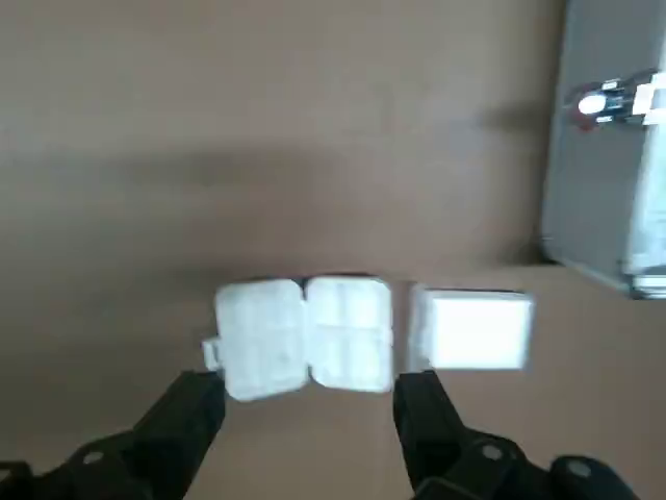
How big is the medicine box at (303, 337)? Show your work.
Real span ≈ 16.7 cm
Endpoints: (203, 344), (391, 331)
Apparent span = sqrt((391 - 203)^2 + (344 - 331)^2) = 188 px
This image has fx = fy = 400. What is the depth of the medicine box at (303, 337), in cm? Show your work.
Depth = focal length * real span / apparent span = 400 * 16.7 / 188 = 35.5 cm
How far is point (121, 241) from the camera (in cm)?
36.0
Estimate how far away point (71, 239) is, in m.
0.36
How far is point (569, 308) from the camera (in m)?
0.39
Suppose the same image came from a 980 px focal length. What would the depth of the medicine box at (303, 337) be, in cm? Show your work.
Depth = focal length * real span / apparent span = 980 * 16.7 / 188 = 87.1 cm
